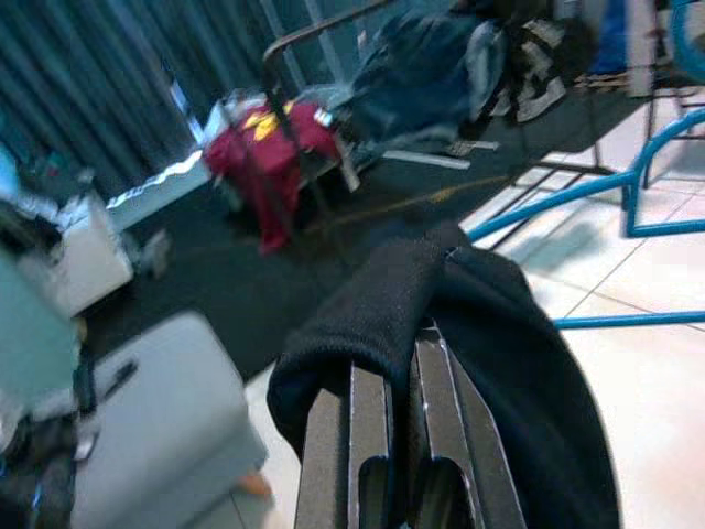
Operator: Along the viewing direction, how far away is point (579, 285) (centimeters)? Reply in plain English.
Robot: 120.9 centimetres from the camera.
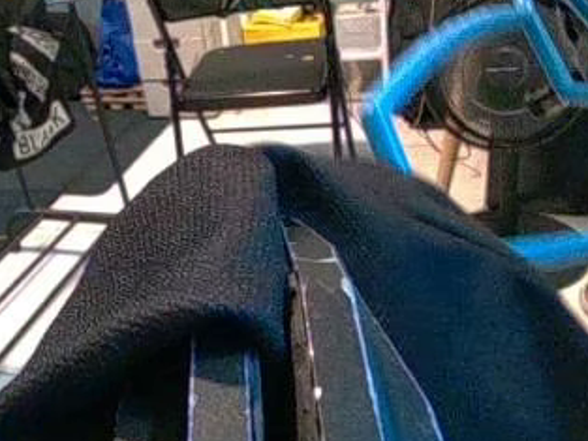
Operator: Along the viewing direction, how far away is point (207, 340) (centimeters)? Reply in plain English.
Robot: 7.4 centimetres from the camera.
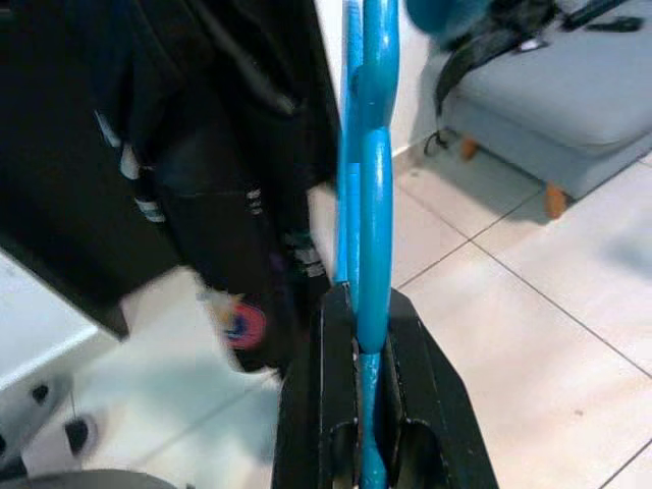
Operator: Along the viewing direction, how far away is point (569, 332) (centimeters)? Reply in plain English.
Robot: 88.3 centimetres from the camera.
